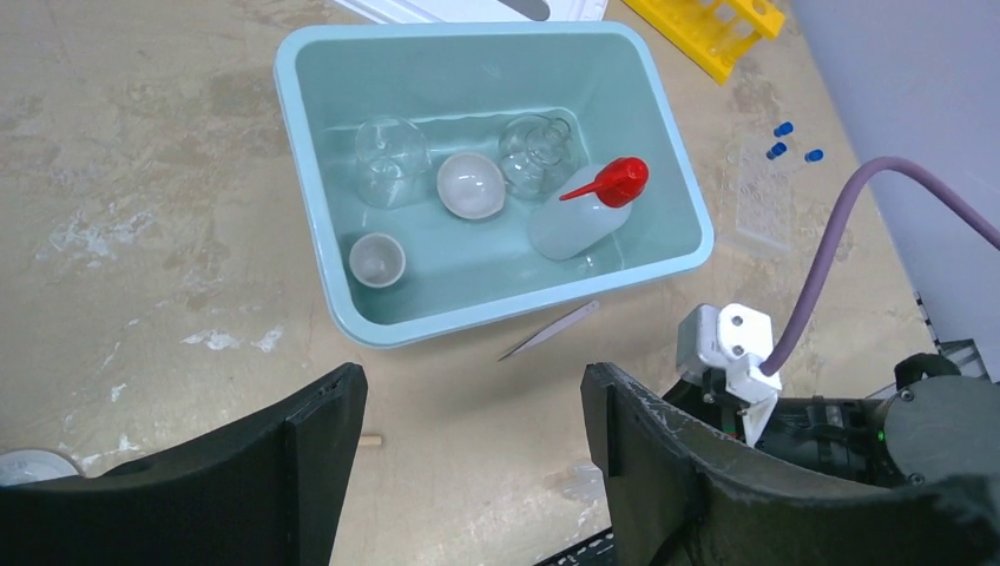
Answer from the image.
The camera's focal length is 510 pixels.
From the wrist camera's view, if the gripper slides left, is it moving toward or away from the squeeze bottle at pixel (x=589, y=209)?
away from
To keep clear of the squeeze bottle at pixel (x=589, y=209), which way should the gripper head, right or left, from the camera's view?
left
